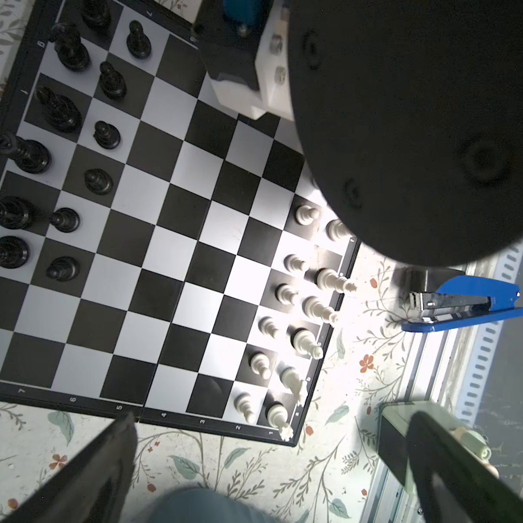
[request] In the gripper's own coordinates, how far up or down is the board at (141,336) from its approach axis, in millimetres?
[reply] Down 60 millimetres
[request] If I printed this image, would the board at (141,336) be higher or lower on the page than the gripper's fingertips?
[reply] Higher
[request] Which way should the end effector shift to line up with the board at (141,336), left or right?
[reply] Left
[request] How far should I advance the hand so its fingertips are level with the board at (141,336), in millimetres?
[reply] About 116 millimetres
